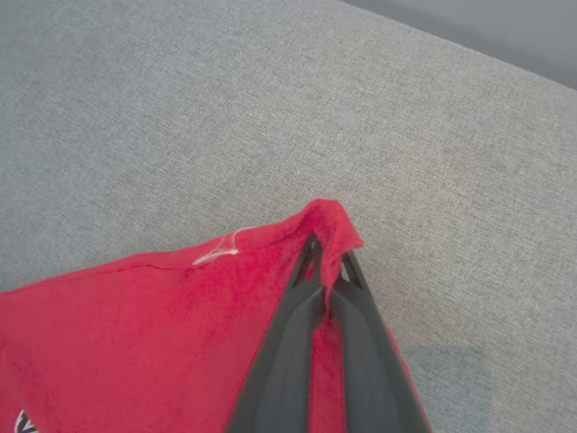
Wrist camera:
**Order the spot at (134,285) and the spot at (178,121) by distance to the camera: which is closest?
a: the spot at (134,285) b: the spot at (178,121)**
a

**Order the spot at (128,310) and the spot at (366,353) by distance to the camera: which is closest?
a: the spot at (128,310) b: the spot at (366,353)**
b

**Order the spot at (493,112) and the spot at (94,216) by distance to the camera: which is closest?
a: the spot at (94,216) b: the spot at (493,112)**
b

